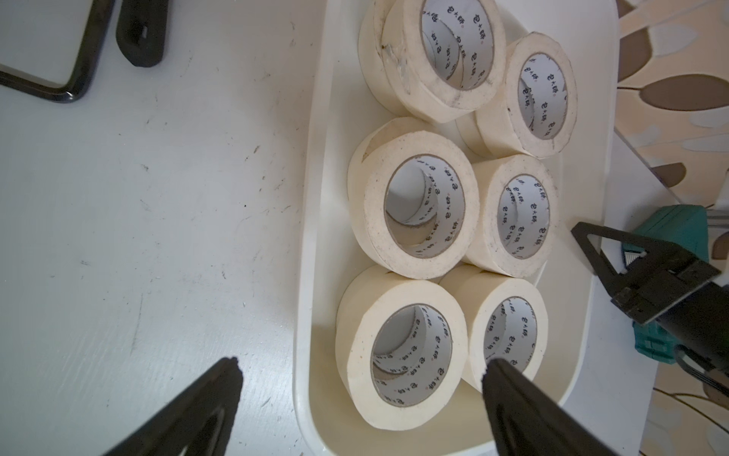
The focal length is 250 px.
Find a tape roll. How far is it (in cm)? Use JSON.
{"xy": [401, 353], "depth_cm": 24.3}
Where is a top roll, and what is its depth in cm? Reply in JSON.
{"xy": [444, 41], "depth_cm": 22.2}
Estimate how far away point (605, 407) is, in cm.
47.4
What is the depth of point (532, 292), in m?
0.264
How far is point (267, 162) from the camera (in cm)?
23.0
